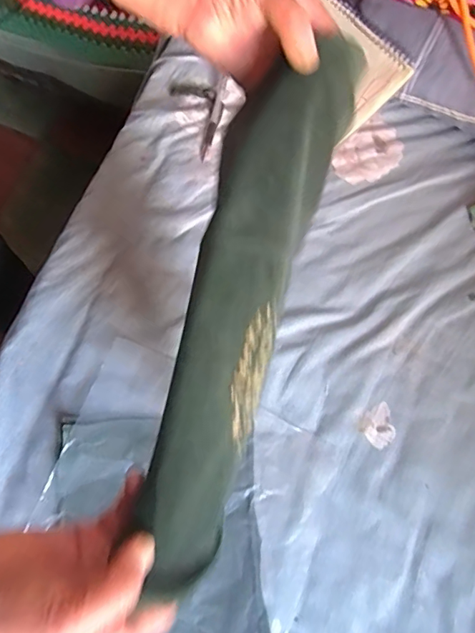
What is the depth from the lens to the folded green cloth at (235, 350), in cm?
30.0
